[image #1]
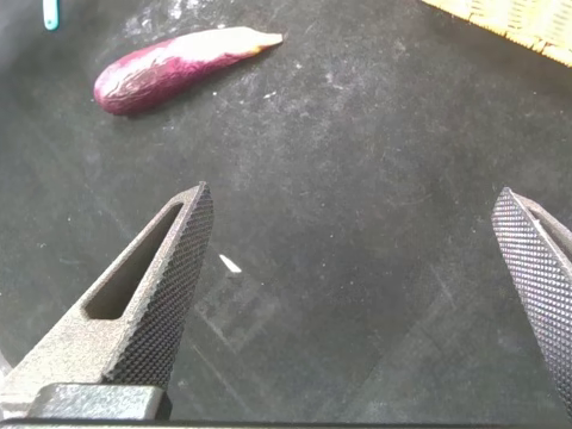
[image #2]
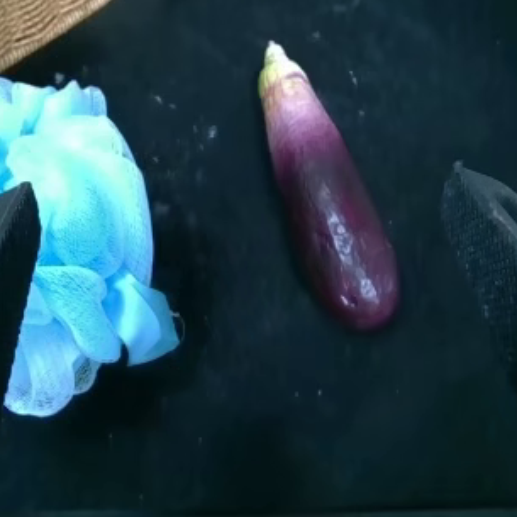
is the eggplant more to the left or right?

right

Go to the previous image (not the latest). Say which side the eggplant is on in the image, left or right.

left

